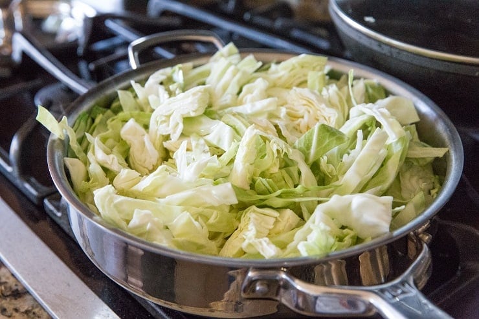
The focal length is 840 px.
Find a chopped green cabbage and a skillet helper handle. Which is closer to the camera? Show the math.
Chopped green cabbage: at (250, 160), depth ~ 60.5 cm
Skillet helper handle: at (169, 38), depth ~ 78.2 cm
Compare the depths: 60.5 < 78.2
Answer: chopped green cabbage
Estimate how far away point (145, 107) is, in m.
0.703
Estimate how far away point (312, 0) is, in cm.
101.8
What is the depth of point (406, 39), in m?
0.722
